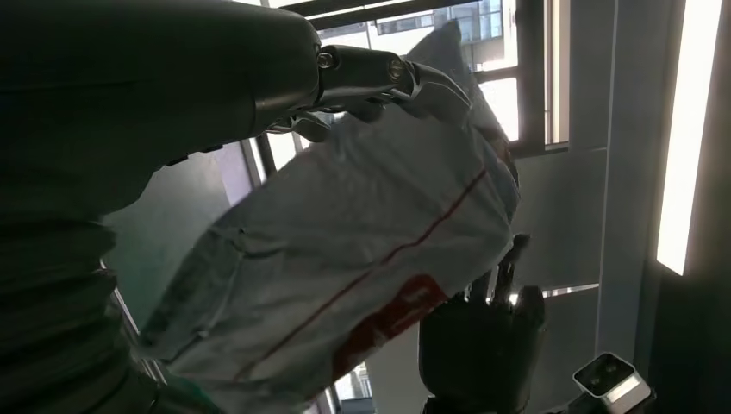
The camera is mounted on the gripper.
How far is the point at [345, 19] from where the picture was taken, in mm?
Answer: approximately 2791 mm
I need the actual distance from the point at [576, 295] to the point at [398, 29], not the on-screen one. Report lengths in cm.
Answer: approximately 238.6 cm
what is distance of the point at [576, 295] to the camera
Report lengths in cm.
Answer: approximately 268.0 cm
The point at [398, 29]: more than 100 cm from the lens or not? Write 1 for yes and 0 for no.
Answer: 1
